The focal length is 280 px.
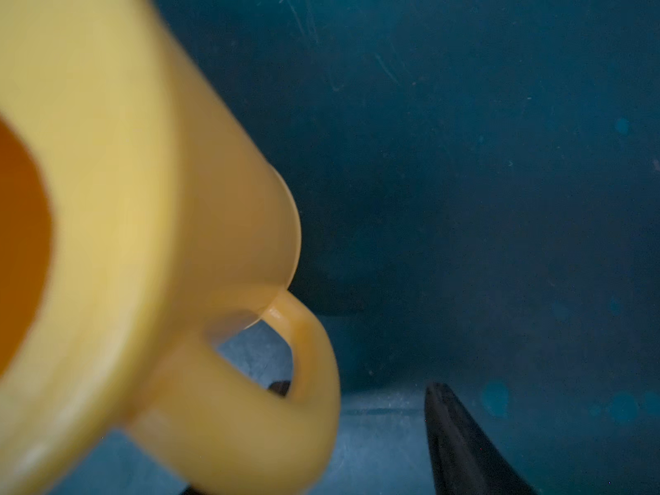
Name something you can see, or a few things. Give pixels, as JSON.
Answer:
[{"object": "yellow plastic watering can", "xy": [98, 214]}]

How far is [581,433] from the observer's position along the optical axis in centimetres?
14.7

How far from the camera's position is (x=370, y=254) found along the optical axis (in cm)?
15.3

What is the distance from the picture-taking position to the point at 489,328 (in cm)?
15.1

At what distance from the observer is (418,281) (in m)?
0.152

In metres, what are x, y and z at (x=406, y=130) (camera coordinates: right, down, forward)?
(0.045, -0.063, 0.156)

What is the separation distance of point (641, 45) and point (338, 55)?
0.645ft

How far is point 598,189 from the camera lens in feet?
0.506

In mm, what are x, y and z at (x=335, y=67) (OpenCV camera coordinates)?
(4, -97, 158)

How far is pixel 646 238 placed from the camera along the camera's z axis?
153 millimetres

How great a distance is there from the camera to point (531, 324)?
5.92 inches

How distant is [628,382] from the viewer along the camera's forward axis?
14.8 centimetres

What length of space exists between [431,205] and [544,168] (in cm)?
7.4

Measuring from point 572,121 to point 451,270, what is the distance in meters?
0.115

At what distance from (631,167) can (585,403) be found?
13.6 cm
